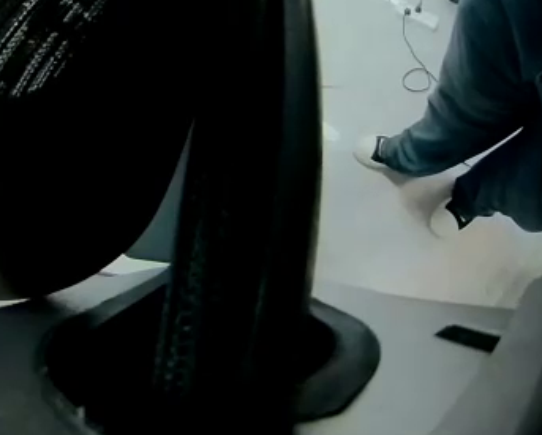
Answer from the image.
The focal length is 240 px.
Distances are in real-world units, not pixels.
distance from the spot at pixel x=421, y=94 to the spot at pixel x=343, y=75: 15 inches
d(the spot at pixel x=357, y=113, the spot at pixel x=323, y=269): 26 inches
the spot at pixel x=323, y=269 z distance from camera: 36 inches
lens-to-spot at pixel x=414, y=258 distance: 36 inches
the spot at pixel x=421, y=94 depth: 38 inches
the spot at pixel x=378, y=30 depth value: 39 inches
